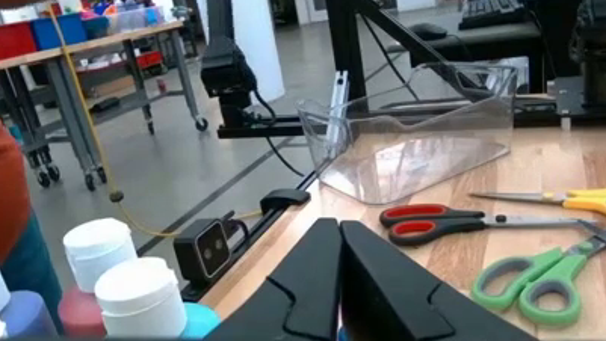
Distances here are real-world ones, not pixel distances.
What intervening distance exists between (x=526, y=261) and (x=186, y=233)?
302 millimetres

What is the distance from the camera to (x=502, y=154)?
642mm

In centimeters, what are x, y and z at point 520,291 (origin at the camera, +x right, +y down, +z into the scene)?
(16.8, 9.4, 38.5)

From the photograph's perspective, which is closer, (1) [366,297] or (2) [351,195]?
(1) [366,297]

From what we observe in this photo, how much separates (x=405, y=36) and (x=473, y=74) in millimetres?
117

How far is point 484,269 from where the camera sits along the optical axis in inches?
16.73

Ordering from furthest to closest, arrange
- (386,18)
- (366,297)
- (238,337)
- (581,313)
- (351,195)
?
(386,18) → (351,195) → (581,313) → (366,297) → (238,337)

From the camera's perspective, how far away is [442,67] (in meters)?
0.744

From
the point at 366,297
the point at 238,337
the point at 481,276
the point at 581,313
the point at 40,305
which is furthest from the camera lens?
the point at 481,276

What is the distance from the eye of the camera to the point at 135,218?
2.476 metres

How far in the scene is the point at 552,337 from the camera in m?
0.338

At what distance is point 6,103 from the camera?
296.3 cm

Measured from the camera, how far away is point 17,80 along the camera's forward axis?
9.644 feet

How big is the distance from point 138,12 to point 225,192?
1.693 m

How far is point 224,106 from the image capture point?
0.930 metres

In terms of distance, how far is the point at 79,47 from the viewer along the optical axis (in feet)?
10.079

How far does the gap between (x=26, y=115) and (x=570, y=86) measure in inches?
121.55

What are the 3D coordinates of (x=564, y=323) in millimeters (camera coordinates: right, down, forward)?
(182, 107, 347)

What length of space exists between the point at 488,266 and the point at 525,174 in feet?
0.671

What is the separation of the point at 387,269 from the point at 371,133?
52.0 cm

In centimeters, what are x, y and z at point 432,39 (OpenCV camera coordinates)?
(31.5, -31.8, 119.2)

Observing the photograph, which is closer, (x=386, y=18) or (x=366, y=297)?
(x=366, y=297)

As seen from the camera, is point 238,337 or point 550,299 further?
point 550,299
